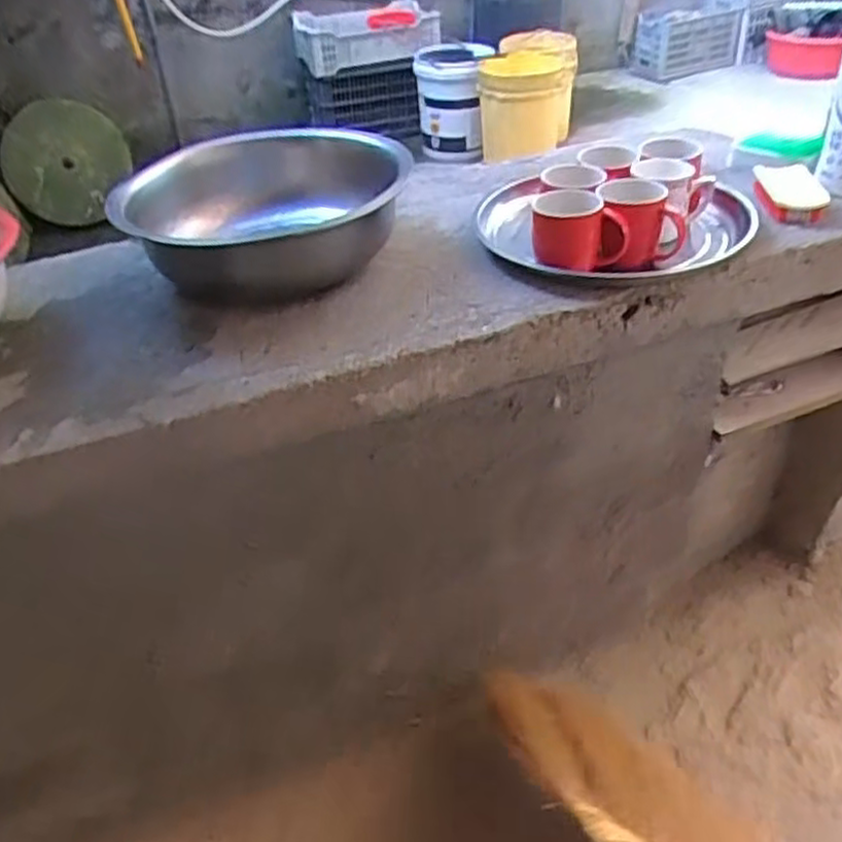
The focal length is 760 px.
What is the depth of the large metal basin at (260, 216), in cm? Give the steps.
Opposite edges: (105, 200), (409, 173)
Real size ≈ 36.5 cm
Apparent size = √((409 − 105)² + (200 − 173)²) = 305 px
Distance = focal length × real size ÷ apparent size = 760 × 36.5 ÷ 305 = 91.0 cm
